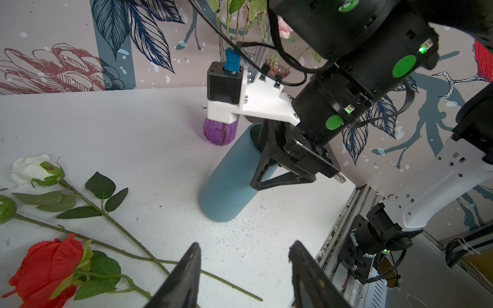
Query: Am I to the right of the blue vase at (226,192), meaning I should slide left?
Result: yes
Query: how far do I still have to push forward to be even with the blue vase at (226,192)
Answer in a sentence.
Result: Along where the gripper points, the separation between its tips and the blue vase at (226,192) is 7.4 in.
